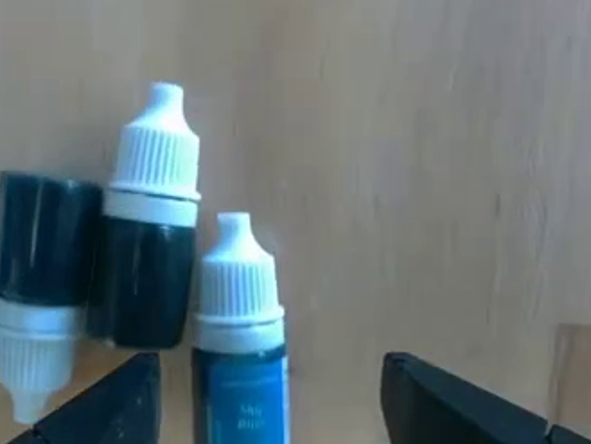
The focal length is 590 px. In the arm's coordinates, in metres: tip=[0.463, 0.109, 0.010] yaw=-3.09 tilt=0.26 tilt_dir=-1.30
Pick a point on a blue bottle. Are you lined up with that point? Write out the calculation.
Blue bottle: at (241, 410)
Spot straight below the gripper: (286, 385)
Offset right in the image: about -0.008 m
Offset up in the image: about -0.004 m
Image right, in the arm's axes = (cos(yaw), sin(yaw)) = (cos(-3.09), sin(-3.09)) = (-0.999, -0.052)
Image up, in the arm's axes = (-sin(yaw), cos(yaw)) = (0.052, -0.999)
Move = offset right * image right + offset up * image up = -0.008 * (-0.999, -0.052) + (-0.004) * (0.052, -0.999) = (0.008, 0.004) m
New position = tip + move = (0.463, 0.109) + (0.008, 0.004) = (0.471, 0.113) m
Distance to move = sqrt(0.008^2 + 0.004^2) = 0.009 m
Lined up (within 0.02 m)? 0.009 < 0.02, so yes
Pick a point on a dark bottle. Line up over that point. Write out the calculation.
Dark bottle: at (146, 248)
Spot straight below the gripper: (286, 385)
Offset right in the image: about -0.025 m
Offset up in the image: about 0.025 m
Image right, in the arm's axes = (cos(yaw), sin(yaw)) = (cos(-3.09), sin(-3.09)) = (-0.999, -0.052)
Image up, in the arm's axes = (-sin(yaw), cos(yaw)) = (0.052, -0.999)
Move = offset right * image right + offset up * image up = -0.025 * (-0.999, -0.052) + 0.025 * (0.052, -0.999) = (0.026, -0.024) m
New position = tip + move = (0.463, 0.109) + (0.026, -0.024) = (0.489, 0.085) m
Distance to move = sqrt(0.026^2 + (-0.024)^2) = 0.035 m
Already lined up (within 0.02 m)? 0.035 >= 0.02, so no
